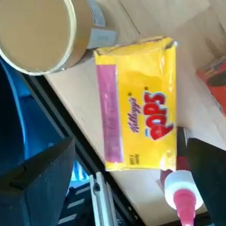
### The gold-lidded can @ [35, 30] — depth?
120 mm

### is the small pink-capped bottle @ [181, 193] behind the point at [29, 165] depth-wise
yes

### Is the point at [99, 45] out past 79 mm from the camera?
yes

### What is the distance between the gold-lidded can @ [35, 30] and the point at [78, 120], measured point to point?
148 mm

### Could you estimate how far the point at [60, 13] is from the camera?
113 mm

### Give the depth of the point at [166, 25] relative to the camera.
199 mm

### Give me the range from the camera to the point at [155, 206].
268 mm

